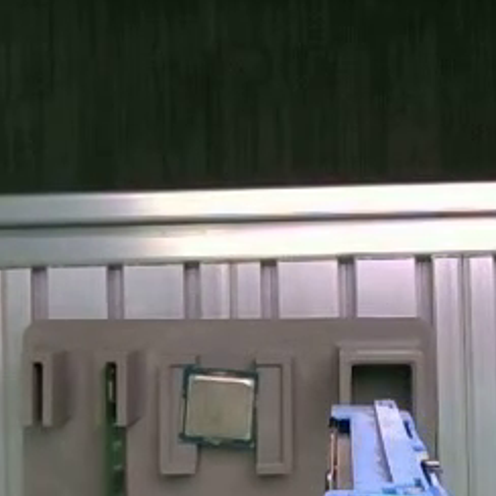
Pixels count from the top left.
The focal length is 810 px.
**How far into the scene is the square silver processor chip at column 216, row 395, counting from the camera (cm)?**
about 39 centimetres

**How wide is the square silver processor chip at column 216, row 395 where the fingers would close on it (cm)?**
about 3 centimetres

